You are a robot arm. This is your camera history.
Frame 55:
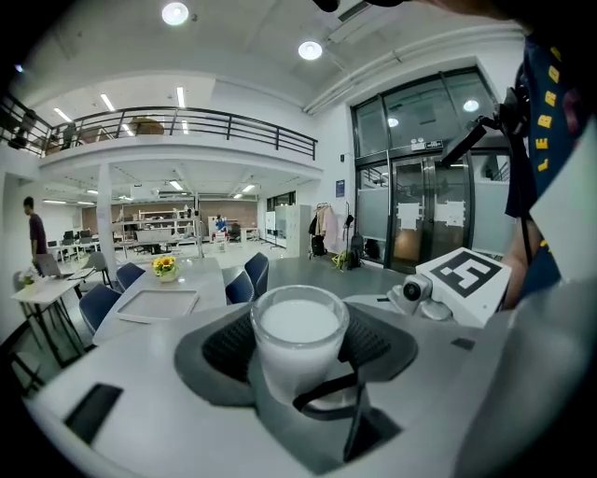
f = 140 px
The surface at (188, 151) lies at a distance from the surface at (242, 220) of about 14 feet.
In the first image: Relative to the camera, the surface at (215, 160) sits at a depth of 8 feet.
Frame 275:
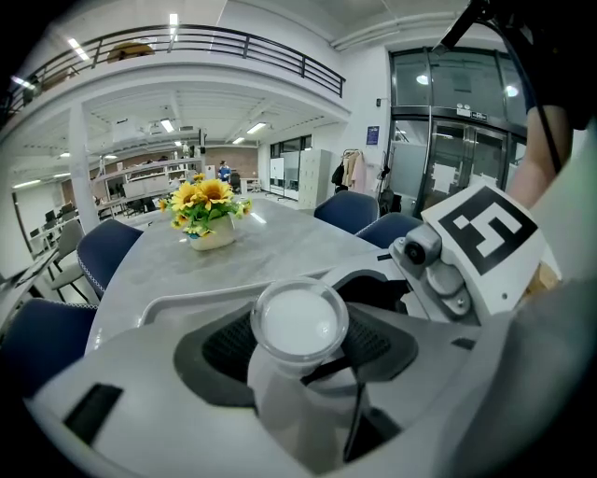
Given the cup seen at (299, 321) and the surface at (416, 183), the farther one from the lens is the surface at (416, 183).
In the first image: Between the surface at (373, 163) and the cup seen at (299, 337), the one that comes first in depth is the cup seen at (299, 337).
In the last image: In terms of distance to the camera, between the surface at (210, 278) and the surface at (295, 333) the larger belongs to the surface at (210, 278).
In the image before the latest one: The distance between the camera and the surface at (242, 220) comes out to 21 feet.
